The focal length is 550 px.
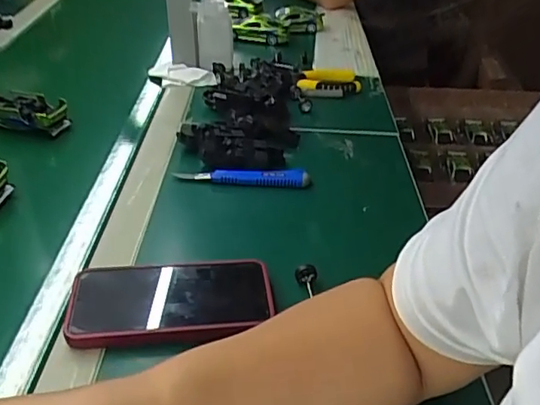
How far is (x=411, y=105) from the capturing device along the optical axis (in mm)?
1260

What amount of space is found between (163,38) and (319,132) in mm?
346

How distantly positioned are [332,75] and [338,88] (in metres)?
0.065

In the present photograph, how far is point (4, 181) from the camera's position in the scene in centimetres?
58.2

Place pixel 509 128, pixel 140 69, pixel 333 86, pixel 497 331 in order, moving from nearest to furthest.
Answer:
pixel 497 331 → pixel 333 86 → pixel 140 69 → pixel 509 128

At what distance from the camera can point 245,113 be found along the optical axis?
2.336ft

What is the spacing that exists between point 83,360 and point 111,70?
0.744 metres

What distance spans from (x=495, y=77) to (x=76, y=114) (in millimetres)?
1275

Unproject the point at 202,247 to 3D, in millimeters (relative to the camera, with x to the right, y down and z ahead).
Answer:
(-71, 47, 578)

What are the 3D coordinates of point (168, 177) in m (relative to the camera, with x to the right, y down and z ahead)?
(-0.115, -0.029, 0.629)

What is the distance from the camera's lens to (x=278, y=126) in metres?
0.730

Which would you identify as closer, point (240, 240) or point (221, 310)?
point (221, 310)

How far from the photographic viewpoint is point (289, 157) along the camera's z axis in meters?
0.674

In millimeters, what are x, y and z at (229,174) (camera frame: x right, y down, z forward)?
(-46, -32, 629)

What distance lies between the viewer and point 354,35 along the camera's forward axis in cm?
107.9

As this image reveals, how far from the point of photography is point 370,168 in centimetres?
67.7

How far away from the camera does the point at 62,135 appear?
28.49 inches

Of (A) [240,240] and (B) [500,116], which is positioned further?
(B) [500,116]

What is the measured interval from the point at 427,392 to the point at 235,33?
78.1cm

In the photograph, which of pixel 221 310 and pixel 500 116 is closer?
pixel 221 310

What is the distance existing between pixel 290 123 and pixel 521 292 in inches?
20.15

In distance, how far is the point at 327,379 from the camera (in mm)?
308

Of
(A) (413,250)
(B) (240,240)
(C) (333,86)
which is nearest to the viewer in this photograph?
(A) (413,250)
